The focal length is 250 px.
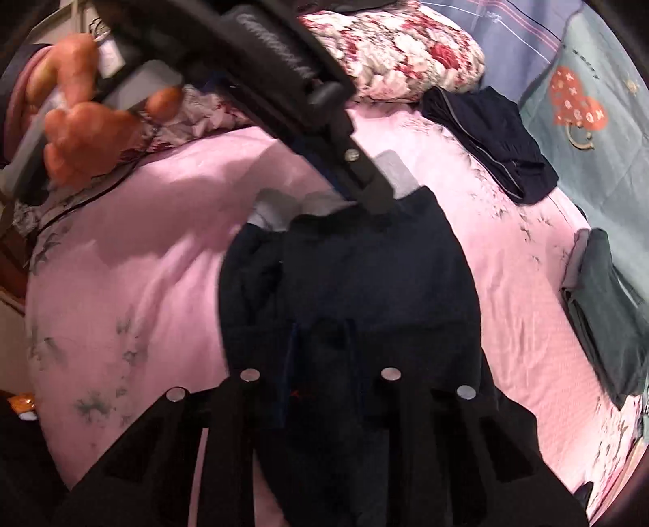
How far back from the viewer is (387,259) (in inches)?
5.75

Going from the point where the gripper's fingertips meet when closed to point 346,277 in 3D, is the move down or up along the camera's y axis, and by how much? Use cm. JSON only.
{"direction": "up", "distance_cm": 2.9}

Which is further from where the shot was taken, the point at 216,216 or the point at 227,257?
the point at 216,216

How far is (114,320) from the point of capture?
11.7cm

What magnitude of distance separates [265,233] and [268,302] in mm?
42

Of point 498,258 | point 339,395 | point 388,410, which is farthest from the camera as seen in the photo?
point 498,258

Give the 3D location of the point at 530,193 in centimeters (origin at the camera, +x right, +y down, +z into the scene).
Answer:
(32.7, -11.0, 27.6)

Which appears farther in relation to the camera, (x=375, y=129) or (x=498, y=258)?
(x=375, y=129)

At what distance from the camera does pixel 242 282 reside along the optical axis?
5.31 inches

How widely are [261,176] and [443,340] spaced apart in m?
0.19

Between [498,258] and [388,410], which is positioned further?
[498,258]

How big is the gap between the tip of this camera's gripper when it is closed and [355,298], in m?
0.03

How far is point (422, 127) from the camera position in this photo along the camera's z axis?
323 mm

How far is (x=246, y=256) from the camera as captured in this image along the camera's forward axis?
141 millimetres

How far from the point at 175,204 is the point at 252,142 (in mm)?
118

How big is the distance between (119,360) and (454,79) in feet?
1.92

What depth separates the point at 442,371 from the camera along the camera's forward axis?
12.0 centimetres

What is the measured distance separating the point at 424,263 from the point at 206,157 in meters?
0.22

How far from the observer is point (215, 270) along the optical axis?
15.8cm

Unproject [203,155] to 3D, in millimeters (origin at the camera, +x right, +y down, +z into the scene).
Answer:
(-122, -112, 218)

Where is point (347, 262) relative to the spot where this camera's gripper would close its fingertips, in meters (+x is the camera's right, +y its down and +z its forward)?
(0.014, -0.037, 0.015)

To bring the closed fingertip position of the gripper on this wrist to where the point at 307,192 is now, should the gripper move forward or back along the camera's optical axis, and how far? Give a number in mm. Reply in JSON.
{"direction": "forward", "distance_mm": 80}

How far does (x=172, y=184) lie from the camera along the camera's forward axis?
7.31 inches

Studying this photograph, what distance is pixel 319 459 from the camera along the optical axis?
0.10 m

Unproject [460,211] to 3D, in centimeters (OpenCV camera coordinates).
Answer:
(15.2, -5.9, 24.0)

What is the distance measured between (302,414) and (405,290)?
9.0 centimetres

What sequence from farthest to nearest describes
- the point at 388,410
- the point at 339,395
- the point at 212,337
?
the point at 212,337 > the point at 339,395 > the point at 388,410
